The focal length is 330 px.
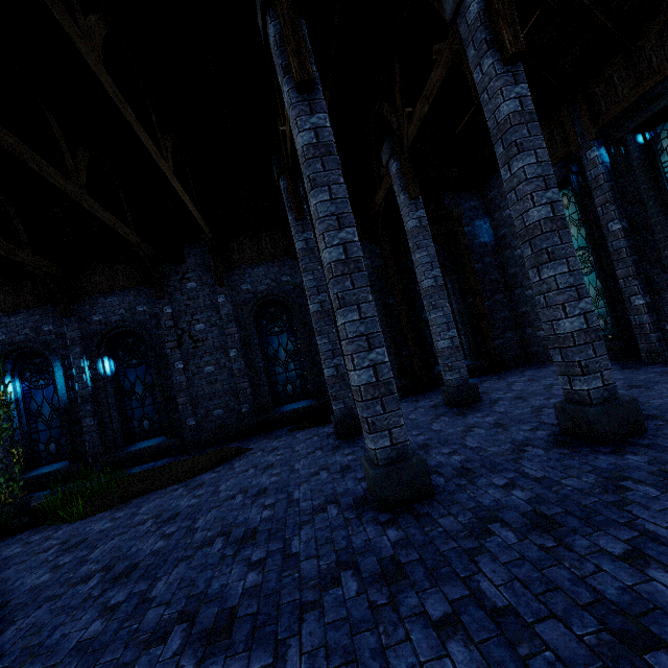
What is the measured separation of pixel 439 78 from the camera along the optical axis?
6.45 meters

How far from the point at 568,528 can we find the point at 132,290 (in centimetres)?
1279

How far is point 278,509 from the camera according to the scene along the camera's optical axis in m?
4.86

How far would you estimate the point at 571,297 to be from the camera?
15.2 ft

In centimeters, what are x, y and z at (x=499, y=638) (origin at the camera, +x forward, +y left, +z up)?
(211, -104, -192)

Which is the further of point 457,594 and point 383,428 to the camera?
point 383,428

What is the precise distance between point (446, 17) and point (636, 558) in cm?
808

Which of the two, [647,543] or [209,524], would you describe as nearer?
[647,543]

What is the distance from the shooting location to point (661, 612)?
6.64ft

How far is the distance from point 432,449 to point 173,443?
861cm

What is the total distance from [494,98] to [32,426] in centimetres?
1531

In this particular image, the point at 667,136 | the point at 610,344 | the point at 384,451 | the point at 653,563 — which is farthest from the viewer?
the point at 610,344

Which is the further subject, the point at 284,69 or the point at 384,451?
the point at 284,69

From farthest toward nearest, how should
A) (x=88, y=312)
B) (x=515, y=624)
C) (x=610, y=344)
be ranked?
1. (x=88, y=312)
2. (x=610, y=344)
3. (x=515, y=624)

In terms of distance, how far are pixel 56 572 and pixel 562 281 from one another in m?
8.01

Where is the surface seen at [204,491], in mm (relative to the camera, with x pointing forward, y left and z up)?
(6598, 2567, -3103)

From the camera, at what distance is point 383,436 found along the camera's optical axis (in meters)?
4.17

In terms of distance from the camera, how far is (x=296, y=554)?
358cm

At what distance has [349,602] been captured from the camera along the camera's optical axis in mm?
2713

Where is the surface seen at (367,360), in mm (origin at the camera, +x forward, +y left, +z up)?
(4246, -431, -338)

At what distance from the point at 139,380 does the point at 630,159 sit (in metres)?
15.4

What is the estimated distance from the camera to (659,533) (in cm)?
265

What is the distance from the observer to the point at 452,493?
162 inches
